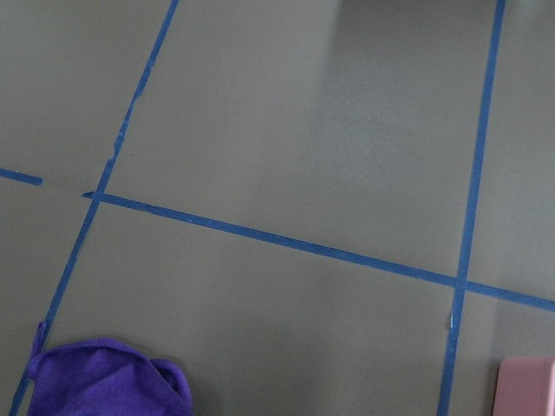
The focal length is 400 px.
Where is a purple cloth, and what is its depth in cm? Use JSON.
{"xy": [93, 377], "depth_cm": 39.9}
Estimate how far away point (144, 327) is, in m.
0.416
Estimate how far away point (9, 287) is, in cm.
43.7
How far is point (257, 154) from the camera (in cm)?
45.9
